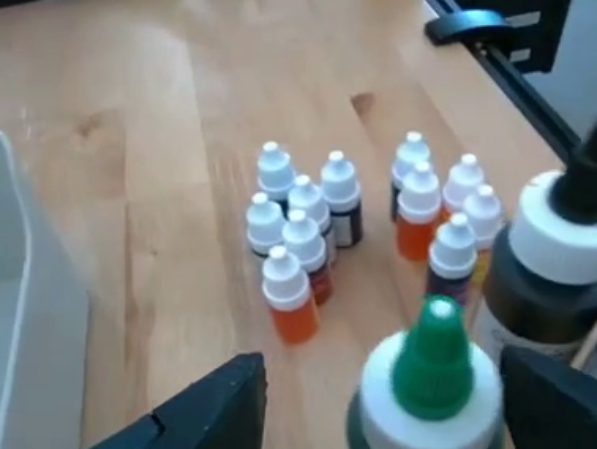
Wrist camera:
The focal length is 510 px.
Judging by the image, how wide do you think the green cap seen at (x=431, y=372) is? 12 mm
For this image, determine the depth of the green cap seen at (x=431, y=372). 83 mm
